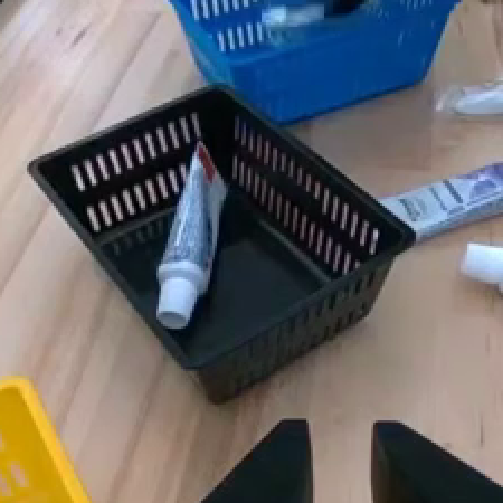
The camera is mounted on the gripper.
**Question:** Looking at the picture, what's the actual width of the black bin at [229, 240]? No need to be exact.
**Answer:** Maybe 114 millimeters.

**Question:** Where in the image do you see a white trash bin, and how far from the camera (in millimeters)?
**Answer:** This photo doesn't show any white trash bin.

